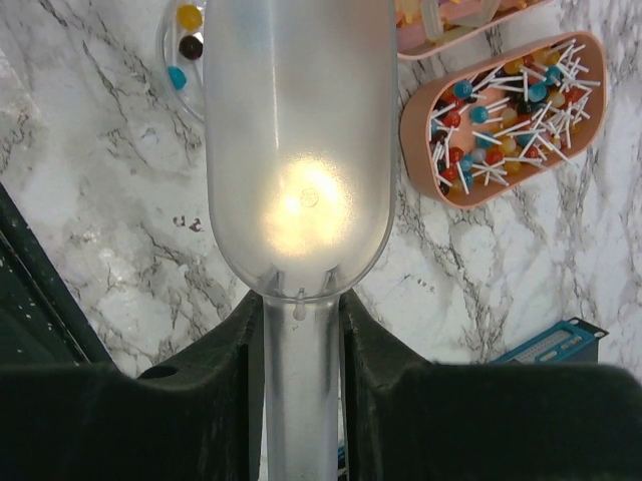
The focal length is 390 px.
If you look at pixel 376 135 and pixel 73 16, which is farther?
pixel 73 16

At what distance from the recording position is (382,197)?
11.8 cm

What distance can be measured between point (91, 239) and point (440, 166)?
269 millimetres

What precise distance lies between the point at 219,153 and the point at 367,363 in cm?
7.2

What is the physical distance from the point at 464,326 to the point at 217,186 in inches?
14.60

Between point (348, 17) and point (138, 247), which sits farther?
point (138, 247)

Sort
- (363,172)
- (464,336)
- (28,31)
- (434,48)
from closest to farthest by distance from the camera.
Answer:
(363,172), (28,31), (434,48), (464,336)

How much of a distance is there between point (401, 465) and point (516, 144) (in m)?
0.35

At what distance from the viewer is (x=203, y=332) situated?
0.31 metres

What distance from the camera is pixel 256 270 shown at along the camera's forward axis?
0.388 ft

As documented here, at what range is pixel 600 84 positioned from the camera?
0.34 m

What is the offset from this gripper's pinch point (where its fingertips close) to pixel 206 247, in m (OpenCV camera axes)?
(-0.081, -0.017, 0.141)

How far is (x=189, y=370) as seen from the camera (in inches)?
2.89

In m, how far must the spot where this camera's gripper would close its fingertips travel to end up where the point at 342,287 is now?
0.03

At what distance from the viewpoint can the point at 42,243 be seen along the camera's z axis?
24.9cm

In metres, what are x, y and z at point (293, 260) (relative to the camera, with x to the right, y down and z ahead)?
(-0.009, 0.005, 0.117)

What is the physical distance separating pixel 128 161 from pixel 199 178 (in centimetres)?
4.5

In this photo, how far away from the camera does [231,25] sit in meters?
0.10

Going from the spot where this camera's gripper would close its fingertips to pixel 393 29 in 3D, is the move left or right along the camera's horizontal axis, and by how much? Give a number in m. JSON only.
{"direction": "right", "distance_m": 0.025}

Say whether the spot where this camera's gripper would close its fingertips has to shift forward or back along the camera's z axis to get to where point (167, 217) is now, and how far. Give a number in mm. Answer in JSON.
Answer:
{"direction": "forward", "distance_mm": 125}

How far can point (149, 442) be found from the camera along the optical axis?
0.05 meters

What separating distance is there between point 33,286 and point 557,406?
30.8 cm

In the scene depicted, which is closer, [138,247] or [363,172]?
[363,172]

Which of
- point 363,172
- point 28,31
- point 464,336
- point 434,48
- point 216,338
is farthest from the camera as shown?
point 464,336

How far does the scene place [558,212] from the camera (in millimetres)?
426

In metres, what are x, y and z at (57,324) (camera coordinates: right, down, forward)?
(-0.183, 0.056, 0.268)

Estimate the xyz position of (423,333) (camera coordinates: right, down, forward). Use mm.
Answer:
(102, 92, 400)
